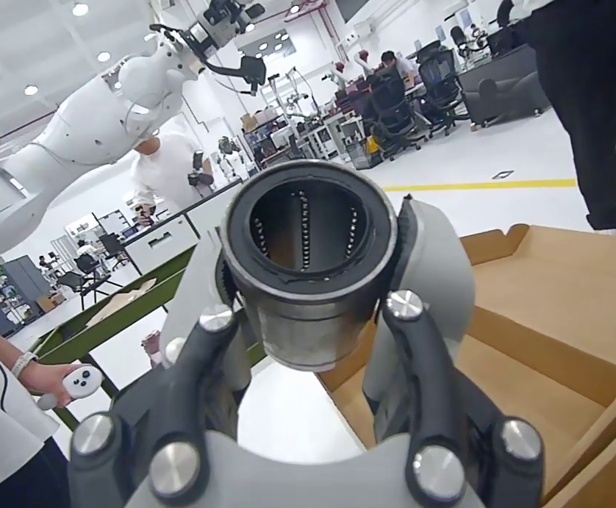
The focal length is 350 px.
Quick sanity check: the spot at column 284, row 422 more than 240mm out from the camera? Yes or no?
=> Yes
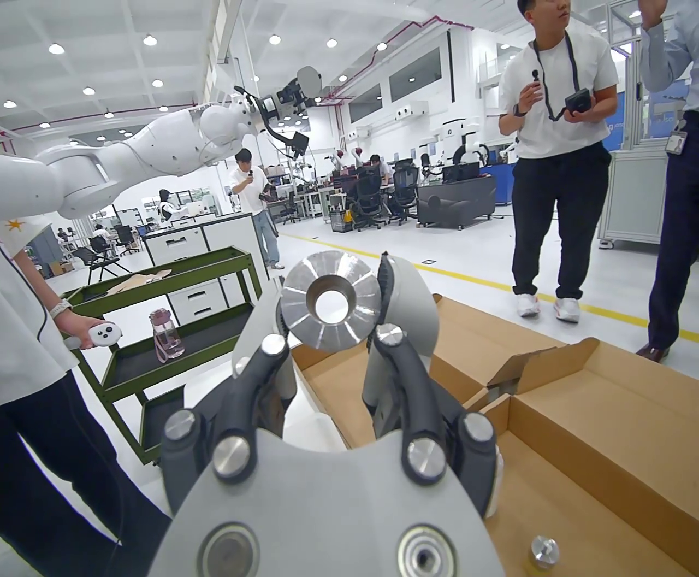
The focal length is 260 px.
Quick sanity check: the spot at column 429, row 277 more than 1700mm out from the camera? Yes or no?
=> Yes
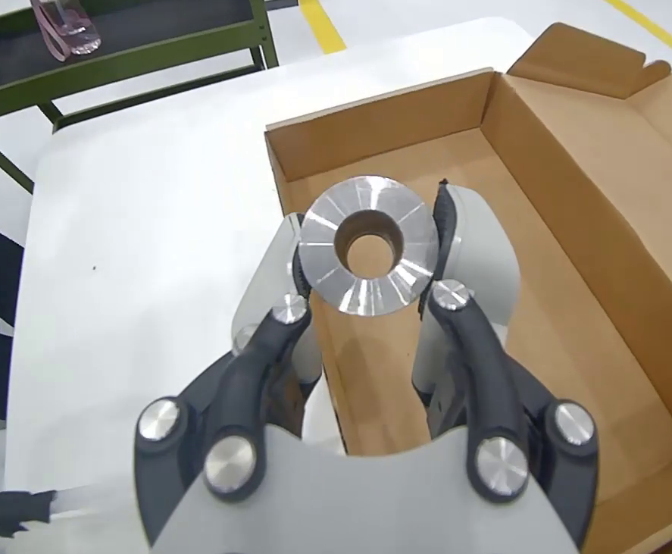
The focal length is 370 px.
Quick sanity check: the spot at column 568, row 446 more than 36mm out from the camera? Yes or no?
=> Yes
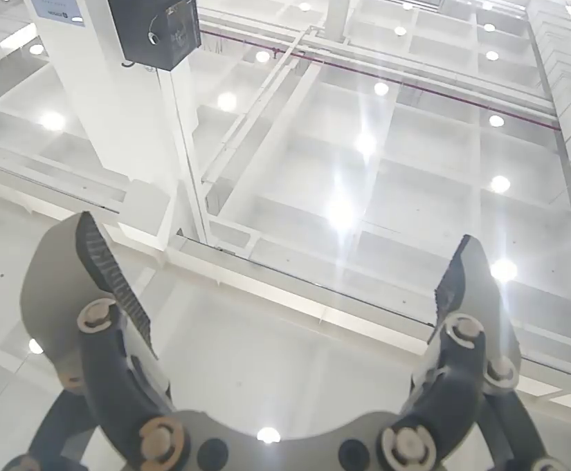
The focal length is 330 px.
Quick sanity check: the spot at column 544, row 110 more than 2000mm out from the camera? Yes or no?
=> Yes
